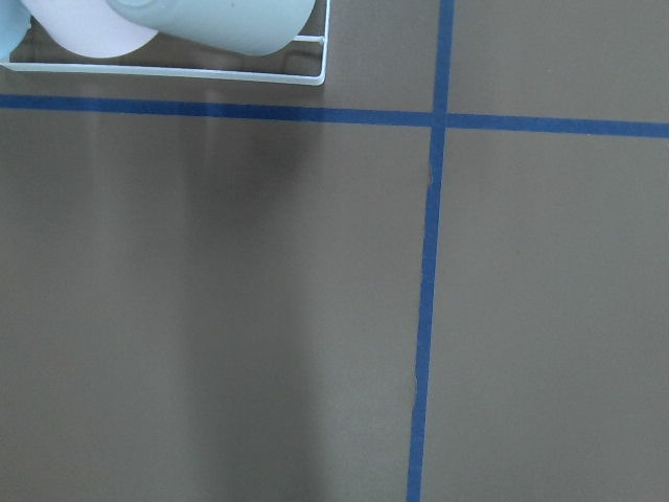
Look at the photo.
[INFO] viewer distance to the surface at x=246, y=320 (cm): 35
[INFO] the surface at x=24, y=484 distance to camera (cm): 36
[INFO] 3D dist the surface at x=401, y=60 to the surface at x=602, y=254 (cm): 20
[INFO] lens-to-surface at x=651, y=168 distance (cm): 34
[INFO] measured distance the surface at x=16, y=200 to the surface at x=78, y=265 (cm): 6
